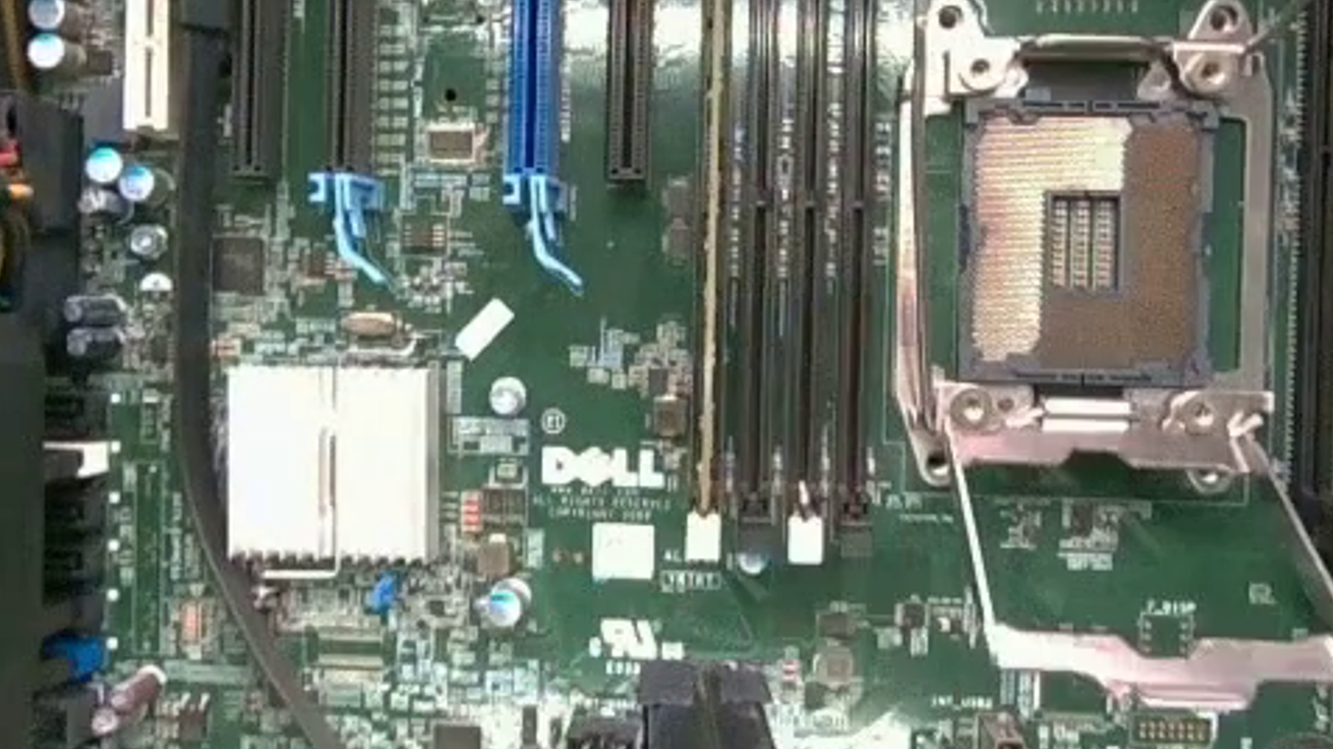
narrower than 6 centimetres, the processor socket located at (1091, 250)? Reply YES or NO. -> YES
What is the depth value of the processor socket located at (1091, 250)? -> Roughly 9.1 inches
